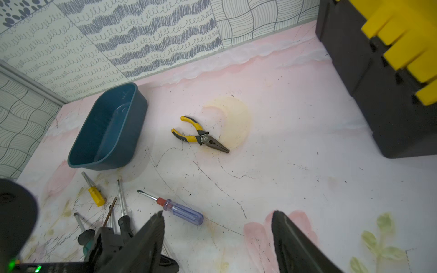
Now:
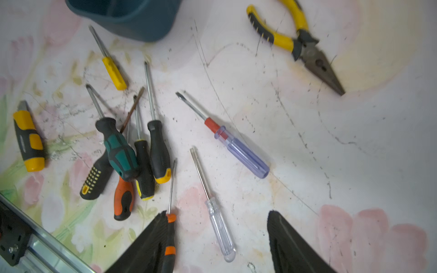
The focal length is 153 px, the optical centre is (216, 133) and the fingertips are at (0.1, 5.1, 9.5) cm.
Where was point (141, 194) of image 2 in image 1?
out of view
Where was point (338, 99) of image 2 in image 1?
[228, 155]
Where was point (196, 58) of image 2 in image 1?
[149, 164]
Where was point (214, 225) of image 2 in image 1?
out of view
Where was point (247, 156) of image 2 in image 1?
[185, 212]
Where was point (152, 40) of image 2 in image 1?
[122, 165]
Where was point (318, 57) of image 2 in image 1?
[209, 139]
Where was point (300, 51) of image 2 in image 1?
[200, 139]
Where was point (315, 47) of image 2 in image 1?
[207, 135]
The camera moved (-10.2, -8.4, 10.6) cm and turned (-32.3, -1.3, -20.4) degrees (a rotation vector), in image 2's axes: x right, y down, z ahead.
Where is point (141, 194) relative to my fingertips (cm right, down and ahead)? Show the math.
Same point in image 1: out of view, so can't triangulate
Depth by eye ≈ 21.9 cm
Right of the camera ≈ -10.8 cm
Down from the camera ≈ 8.1 cm
Offset = (right, down, depth) - fingertips = (-10.8, 8.1, 21.9) - (0.1, 5.1, 9.5) = (-10.9, 3.0, 12.4) cm
Would closing now pinch that exact spot? no
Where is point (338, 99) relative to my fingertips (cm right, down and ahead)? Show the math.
Same point in image 1: (228, 155)
Lens distortion: small
Without the rotation = (228, 155) rotated by (32.3, 1.3, 20.4) degrees = (240, 70)
Parallax in x = 240 - 338 = -98 px
Pixels from centre = 240 - 216 = 24 px
Depth = (focal length * move right - pixels from centre * move ahead) / parallax = (153 * (-10.2) - 24 * 10.6) / (-98) = (-1560.6 - 254.4) / (-98) = -1815 / (-98) = 18.5 cm
Right of the camera ≈ 14.8 cm
Down from the camera ≈ -3.8 cm
Offset = (right, down, depth) - fingertips = (14.8, -3.8, 18.5) - (0.1, 5.1, 9.5) = (14.7, -8.9, 9.0) cm
Would closing now pinch that exact spot? no
